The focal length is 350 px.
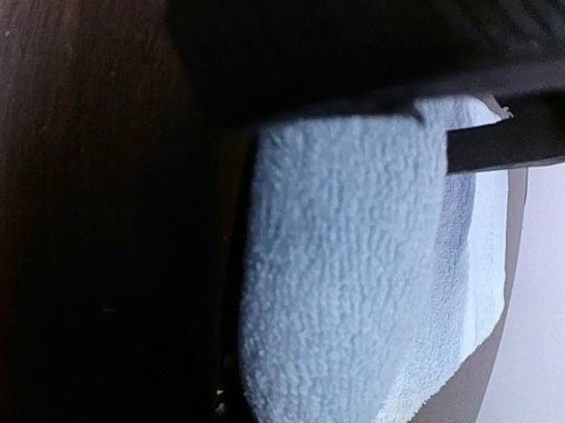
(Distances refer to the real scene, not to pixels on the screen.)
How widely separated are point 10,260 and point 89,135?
0.03 metres

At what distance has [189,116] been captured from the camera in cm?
7.0

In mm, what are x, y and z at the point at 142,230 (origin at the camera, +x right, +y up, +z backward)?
(-28, -4, -66)

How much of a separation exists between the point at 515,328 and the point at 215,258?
62.9 centimetres

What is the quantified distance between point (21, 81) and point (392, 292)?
0.07 meters

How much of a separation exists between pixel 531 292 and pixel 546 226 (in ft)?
0.39

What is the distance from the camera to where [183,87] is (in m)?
0.07

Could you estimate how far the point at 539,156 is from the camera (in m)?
0.08

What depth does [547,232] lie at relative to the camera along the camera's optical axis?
476mm

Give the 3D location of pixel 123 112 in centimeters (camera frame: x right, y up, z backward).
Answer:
(-3.0, 1.8, -6.0)

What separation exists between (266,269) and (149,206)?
1.06 inches

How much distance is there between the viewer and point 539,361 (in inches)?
18.17

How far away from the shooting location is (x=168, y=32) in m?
0.06

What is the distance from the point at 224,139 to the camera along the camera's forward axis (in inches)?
3.05

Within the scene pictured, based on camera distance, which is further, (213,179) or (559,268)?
(559,268)

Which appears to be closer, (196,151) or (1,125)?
(1,125)

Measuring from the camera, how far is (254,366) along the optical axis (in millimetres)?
59

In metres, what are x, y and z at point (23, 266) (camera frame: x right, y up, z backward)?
(-0.045, -0.010, -0.049)

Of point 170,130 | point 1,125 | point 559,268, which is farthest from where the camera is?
point 559,268

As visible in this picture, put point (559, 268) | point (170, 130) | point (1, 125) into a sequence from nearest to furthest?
point (1, 125) < point (170, 130) < point (559, 268)

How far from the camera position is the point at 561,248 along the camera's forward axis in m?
0.46

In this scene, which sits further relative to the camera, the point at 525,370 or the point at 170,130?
the point at 525,370
